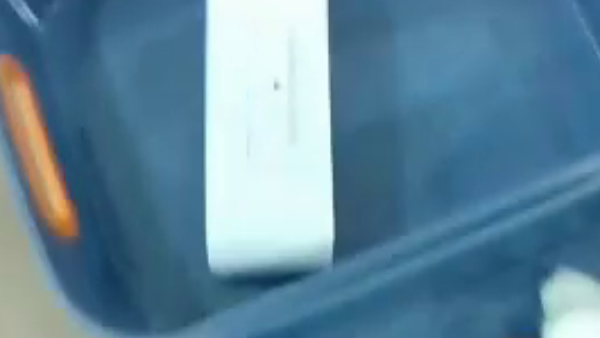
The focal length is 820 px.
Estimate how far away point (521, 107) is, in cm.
39.3
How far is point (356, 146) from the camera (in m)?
0.38
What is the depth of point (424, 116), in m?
0.39
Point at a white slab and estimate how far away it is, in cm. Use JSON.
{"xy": [268, 107], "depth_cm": 30.2}
